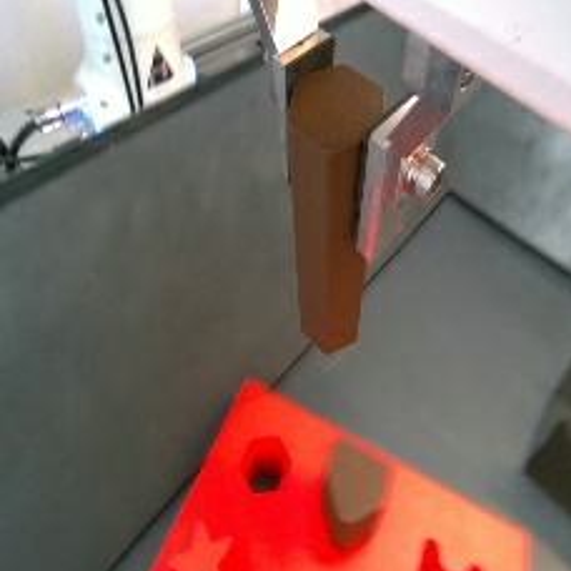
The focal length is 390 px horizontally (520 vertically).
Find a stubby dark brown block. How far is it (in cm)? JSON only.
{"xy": [354, 482], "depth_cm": 24.3}
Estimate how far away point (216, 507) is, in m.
0.28
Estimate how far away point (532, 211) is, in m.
0.51
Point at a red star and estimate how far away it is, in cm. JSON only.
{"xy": [199, 564], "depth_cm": 21.4}
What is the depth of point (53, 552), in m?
0.27
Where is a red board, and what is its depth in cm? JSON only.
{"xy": [251, 519], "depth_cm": 27.5}
